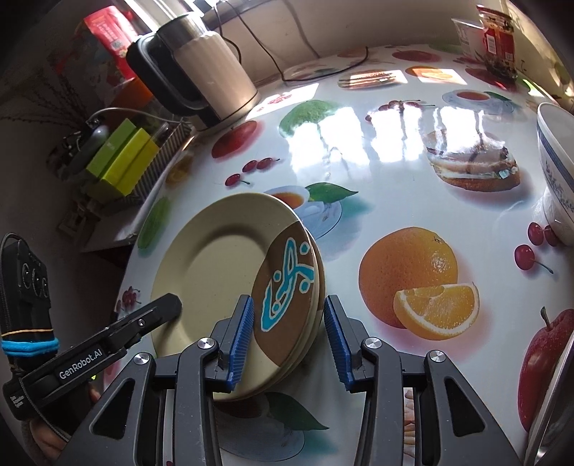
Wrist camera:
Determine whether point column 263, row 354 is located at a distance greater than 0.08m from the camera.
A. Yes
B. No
A
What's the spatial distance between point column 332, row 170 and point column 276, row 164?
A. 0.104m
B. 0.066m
B
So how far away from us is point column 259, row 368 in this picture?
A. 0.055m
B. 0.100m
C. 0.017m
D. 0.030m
B
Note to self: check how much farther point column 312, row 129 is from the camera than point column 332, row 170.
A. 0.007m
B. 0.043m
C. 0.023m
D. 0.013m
B
